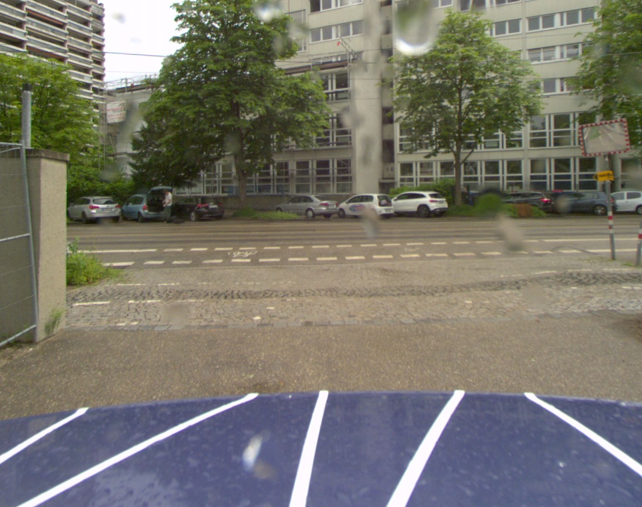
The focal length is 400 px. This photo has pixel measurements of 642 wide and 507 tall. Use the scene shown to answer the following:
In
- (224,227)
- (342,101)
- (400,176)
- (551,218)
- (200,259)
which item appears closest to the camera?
(200,259)

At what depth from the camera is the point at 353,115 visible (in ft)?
99.4

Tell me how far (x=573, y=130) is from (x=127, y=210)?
34241 millimetres

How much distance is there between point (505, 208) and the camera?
910 inches

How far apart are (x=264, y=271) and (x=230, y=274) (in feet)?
2.60

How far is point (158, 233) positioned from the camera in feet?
55.6

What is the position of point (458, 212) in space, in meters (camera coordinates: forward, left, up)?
(24.85, -8.63, 2.58)

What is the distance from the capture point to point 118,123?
3818cm

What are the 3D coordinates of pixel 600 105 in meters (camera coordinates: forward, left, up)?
(30.72, -22.64, 11.87)

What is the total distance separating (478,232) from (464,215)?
857 centimetres

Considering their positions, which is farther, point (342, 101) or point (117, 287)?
point (342, 101)

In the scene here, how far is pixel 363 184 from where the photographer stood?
3239 cm

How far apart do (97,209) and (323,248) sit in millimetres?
15898

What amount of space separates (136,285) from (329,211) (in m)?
16.1

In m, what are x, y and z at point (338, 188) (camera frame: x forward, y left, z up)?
(31.96, -1.44, 5.32)

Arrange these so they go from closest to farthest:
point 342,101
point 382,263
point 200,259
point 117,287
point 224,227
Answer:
point 117,287 < point 382,263 < point 200,259 < point 224,227 < point 342,101

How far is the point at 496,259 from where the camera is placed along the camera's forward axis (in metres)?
10.4

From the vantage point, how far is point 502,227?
57.7 ft

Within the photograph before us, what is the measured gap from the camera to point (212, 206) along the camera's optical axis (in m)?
22.3

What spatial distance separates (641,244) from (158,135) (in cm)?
2597

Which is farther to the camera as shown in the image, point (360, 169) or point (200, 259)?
point (360, 169)

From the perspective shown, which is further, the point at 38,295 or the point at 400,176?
the point at 400,176

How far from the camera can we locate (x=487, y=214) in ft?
76.3
